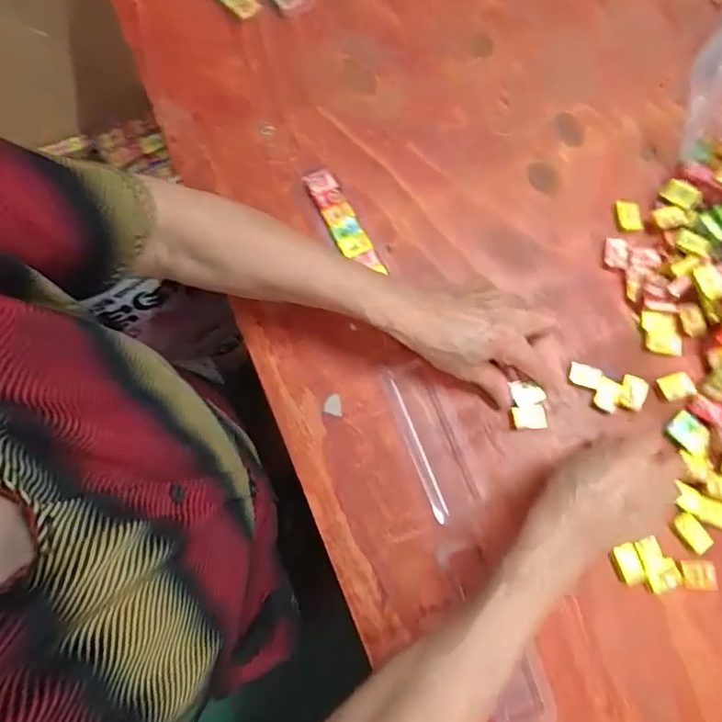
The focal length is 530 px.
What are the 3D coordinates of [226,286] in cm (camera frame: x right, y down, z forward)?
(-10.0, -5.6, 39.7)

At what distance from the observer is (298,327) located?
0.46 m

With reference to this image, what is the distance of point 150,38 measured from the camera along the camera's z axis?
1.768 feet

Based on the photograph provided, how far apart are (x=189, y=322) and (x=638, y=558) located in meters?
0.66

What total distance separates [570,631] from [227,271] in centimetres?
37.5

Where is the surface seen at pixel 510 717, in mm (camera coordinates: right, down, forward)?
(109, 260, 389)

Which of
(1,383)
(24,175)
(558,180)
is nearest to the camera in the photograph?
(1,383)

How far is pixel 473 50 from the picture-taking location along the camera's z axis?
1.699 feet

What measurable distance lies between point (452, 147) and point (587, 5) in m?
0.21

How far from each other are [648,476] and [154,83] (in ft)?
1.84

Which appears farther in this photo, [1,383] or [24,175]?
[24,175]

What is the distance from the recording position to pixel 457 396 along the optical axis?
448 millimetres

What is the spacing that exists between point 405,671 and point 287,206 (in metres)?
0.38

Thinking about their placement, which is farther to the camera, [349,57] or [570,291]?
[349,57]

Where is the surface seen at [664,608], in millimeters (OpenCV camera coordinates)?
(228, 186, 400)

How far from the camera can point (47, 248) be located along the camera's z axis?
0.28 m

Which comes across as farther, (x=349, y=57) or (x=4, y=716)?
(x=349, y=57)

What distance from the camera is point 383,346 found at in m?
0.45

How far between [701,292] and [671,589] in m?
0.24

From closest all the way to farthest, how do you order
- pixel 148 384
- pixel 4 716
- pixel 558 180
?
pixel 4 716
pixel 148 384
pixel 558 180

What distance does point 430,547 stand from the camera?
422mm

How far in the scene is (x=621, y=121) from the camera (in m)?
0.51

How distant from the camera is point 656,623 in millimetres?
398
